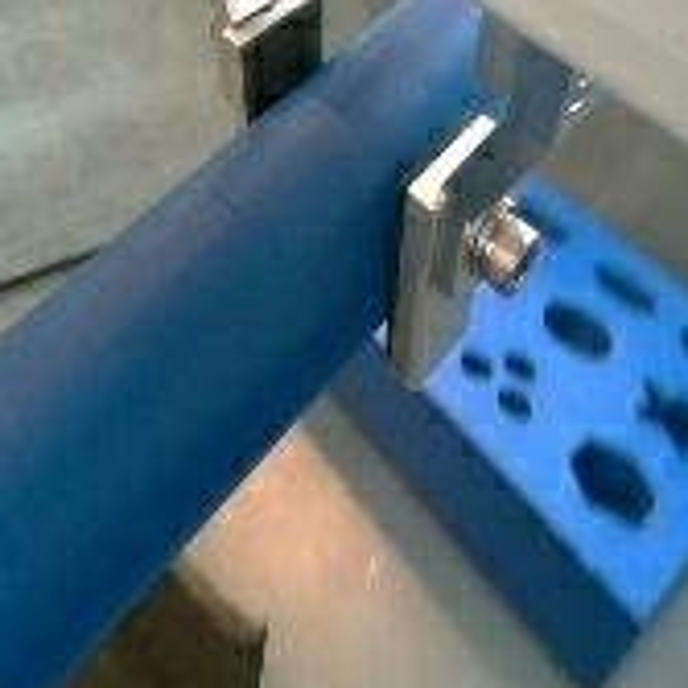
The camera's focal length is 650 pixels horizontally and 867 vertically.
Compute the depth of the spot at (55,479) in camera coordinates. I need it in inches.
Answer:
About 3.6 in.
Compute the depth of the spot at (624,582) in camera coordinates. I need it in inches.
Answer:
About 10.9 in.
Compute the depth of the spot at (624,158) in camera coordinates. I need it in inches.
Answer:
About 20.4 in.
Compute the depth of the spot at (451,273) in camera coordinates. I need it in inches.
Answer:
About 4.8 in.
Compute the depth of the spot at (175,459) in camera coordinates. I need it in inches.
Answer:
About 4.0 in.
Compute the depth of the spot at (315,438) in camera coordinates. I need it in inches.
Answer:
About 14.5 in.
